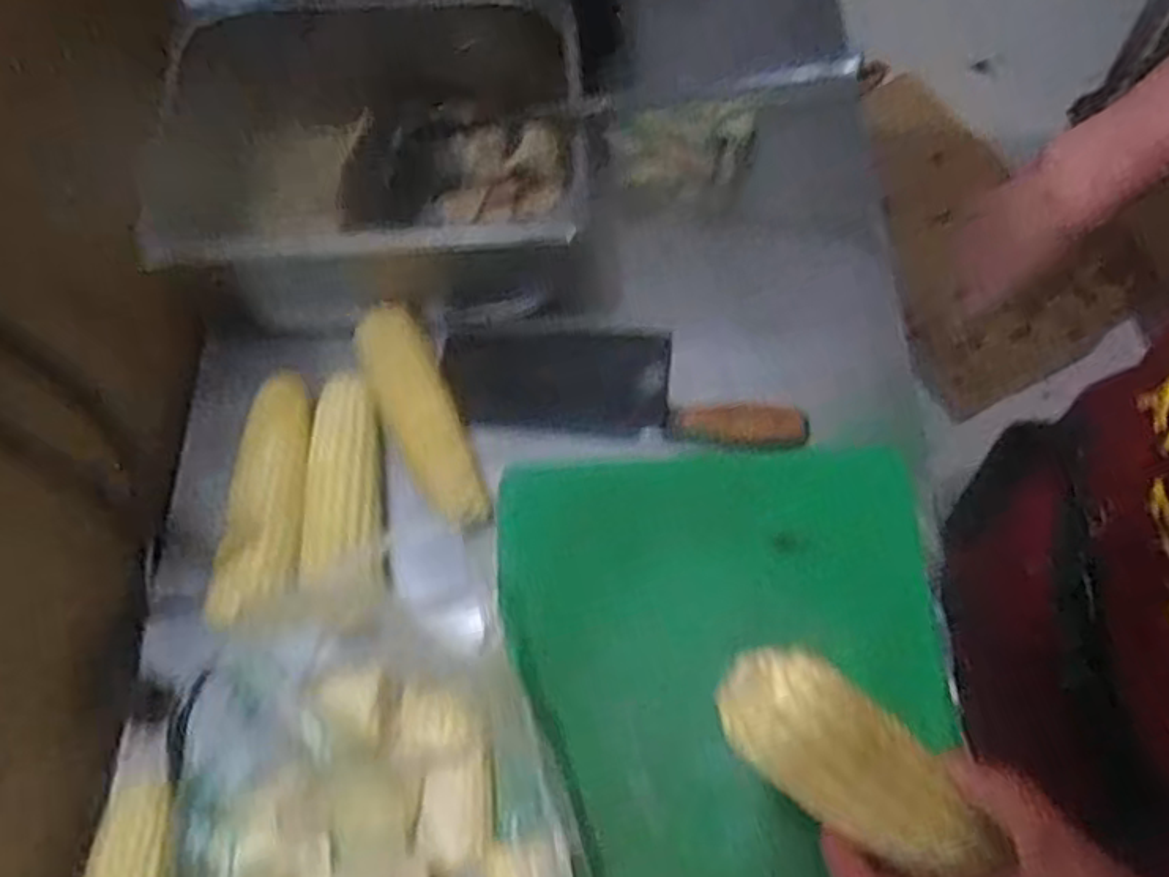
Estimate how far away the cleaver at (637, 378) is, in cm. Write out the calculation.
Edge pixels: (448, 385), (804, 413)
Actual span ≈ 30.4 cm
Apparent span = √((804 − 448)² + (413 − 385)²) = 357 px
Focal length ≈ 890 px
Depth = focal length × actual span / apparent span = 890 × 30.4 / 357 = 75.8 cm
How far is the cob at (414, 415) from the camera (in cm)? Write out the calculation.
Edge pixels: (378, 305), (465, 529)
Actual span ≈ 19.0 cm
Apparent span = √((465 − 378)² + (529 − 305)²) = 240 px
Depth = focal length × actual span / apparent span = 890 × 19.0 / 240 = 70.5 cm
